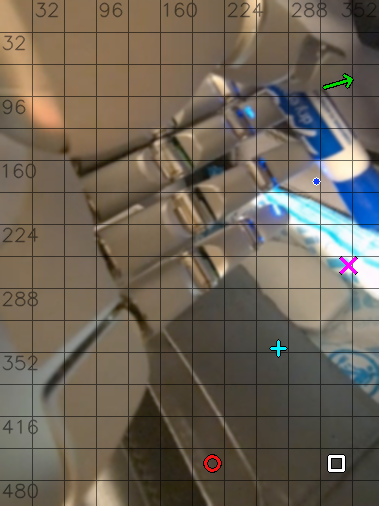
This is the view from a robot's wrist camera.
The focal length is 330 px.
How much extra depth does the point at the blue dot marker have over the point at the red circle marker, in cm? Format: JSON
{"answer_cm": 9.3}

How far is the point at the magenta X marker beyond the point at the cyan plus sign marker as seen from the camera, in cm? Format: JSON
{"answer_cm": 3.6}

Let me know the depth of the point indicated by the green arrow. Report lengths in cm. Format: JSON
{"answer_cm": 16.2}

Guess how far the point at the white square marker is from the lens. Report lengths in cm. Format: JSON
{"answer_cm": 14.9}

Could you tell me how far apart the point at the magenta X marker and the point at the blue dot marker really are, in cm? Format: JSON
{"answer_cm": 5.6}

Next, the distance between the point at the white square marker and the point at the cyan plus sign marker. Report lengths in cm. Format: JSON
{"answer_cm": 4.9}

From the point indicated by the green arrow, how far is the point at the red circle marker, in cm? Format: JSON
{"answer_cm": 17.7}

